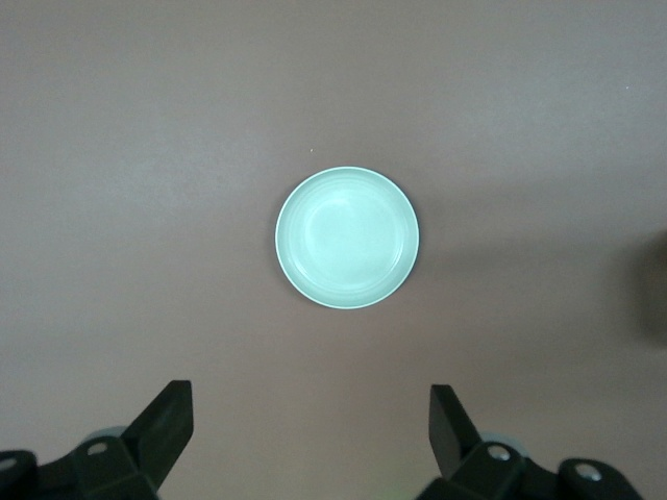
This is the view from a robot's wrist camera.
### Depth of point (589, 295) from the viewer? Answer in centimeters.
From the viewpoint of this photo, point (589, 295) is 55.9 cm away.

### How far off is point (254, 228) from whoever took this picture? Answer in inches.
Point (254, 228) lies at roughly 21.9 in from the camera.

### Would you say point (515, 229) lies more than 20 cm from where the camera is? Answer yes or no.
Yes.

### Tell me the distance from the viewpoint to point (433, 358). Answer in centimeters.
Measured from the camera, point (433, 358) is 57.9 cm away.

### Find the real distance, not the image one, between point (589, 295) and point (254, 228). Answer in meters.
Straight-line distance, point (589, 295) to point (254, 228): 0.473 m.

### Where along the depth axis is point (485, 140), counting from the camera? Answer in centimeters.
Measured from the camera, point (485, 140) is 52.5 cm away.

